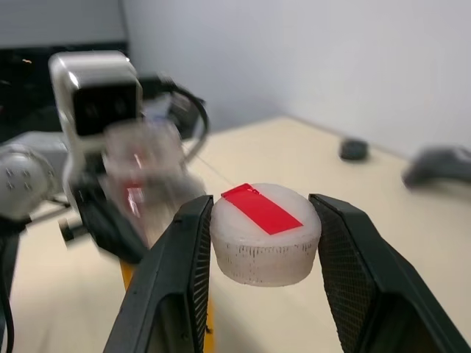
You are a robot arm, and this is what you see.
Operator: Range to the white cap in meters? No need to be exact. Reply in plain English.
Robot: About 0.08 m from the camera.
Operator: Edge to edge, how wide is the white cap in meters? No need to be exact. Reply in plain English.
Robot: The white cap: about 0.03 m.
